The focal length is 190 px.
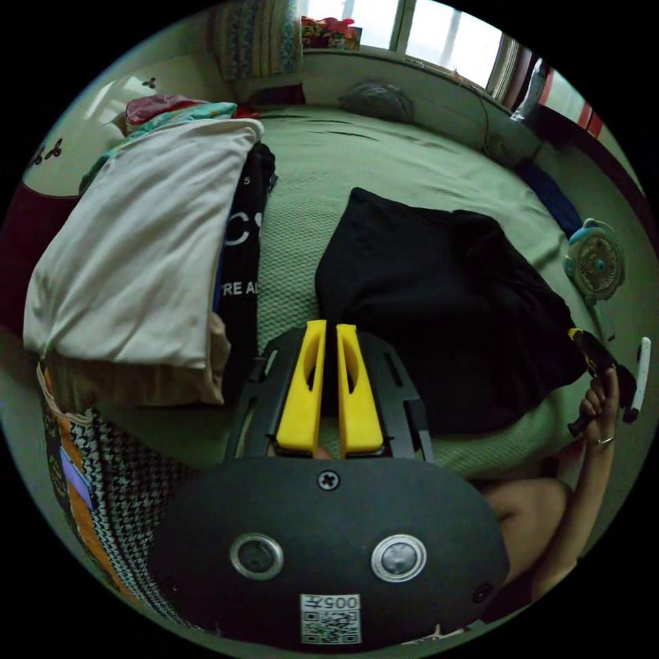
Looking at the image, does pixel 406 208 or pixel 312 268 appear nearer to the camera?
pixel 312 268

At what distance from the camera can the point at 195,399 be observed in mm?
179

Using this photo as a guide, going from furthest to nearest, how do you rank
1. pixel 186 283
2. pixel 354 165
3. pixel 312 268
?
pixel 354 165, pixel 312 268, pixel 186 283

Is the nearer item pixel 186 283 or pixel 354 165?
pixel 186 283

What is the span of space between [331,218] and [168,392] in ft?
1.228

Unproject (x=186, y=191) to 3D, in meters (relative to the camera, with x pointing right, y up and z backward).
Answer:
(-0.160, 0.157, -0.139)

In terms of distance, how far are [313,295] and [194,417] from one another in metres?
0.264

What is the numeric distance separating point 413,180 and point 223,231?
53.6cm

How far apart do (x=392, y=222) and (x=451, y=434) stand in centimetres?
40.5

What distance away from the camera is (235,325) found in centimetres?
21.4

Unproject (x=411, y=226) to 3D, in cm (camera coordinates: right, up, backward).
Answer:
(17.0, 22.8, -35.3)

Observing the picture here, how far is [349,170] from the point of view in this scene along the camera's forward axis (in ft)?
1.310

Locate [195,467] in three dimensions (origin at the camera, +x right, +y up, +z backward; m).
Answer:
(-0.255, -0.249, -0.252)

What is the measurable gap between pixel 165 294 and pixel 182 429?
0.228m

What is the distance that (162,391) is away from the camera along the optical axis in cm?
15.9

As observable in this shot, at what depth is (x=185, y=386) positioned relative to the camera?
168 millimetres

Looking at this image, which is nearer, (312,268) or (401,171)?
(312,268)

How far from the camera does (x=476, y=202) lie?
0.420m

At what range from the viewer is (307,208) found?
331 mm

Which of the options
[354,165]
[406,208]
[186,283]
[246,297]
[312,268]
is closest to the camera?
[186,283]

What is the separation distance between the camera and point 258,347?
26.4 centimetres

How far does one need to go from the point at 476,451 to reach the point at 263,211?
1.635ft

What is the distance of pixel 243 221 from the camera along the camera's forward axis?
0.211 metres
